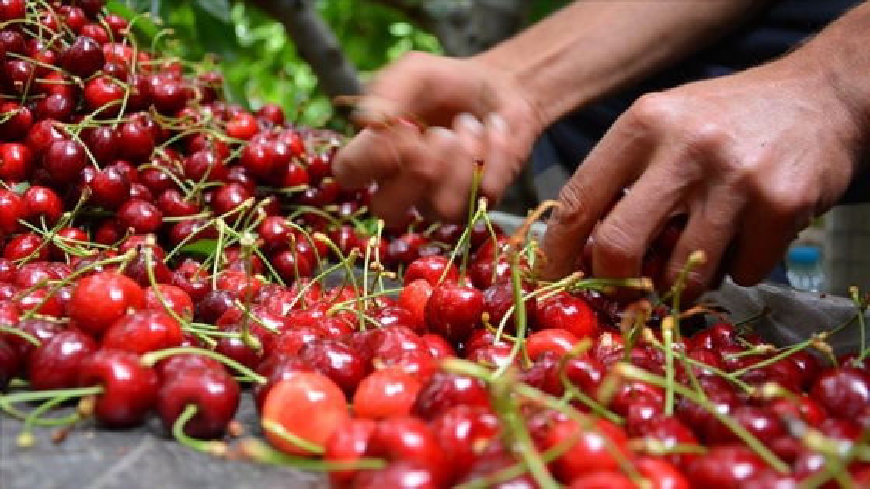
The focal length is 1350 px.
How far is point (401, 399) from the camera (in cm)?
35.2
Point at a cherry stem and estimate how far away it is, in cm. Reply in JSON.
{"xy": [706, 405], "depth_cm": 32.3}
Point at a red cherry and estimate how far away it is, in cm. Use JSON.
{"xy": [303, 412], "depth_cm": 34.2}
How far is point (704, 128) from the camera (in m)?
0.409
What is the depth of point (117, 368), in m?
0.346
